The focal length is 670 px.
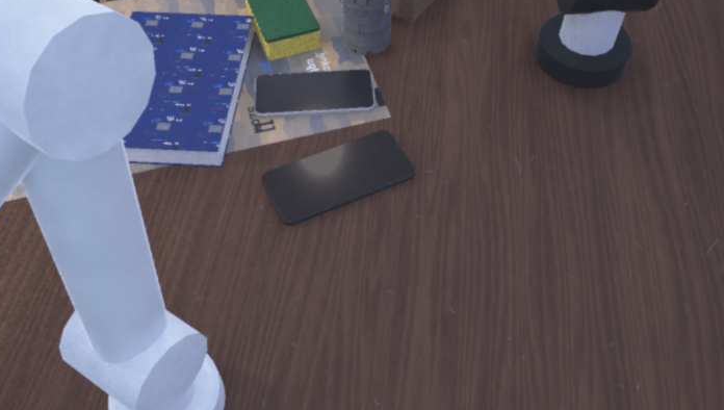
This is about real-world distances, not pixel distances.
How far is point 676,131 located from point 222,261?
523 mm

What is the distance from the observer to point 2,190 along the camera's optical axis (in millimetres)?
300

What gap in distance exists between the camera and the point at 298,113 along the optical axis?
763 millimetres

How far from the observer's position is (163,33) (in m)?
0.816

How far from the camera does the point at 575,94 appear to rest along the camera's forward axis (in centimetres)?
78.8

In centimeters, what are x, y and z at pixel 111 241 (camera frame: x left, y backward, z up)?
(13.4, -35.9, -2.0)

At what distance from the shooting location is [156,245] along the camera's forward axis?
0.666 metres

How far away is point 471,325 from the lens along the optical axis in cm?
61.2

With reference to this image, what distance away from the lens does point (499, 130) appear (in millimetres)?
754

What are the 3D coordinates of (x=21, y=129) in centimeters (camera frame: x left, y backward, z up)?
(13.7, -26.7, 3.0)

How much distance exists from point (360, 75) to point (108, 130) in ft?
1.713

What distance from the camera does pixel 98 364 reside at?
1.469 ft

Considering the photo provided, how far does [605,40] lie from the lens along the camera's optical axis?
0.760 metres

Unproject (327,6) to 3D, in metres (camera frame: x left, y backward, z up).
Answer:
(0.047, -0.888, 0.266)
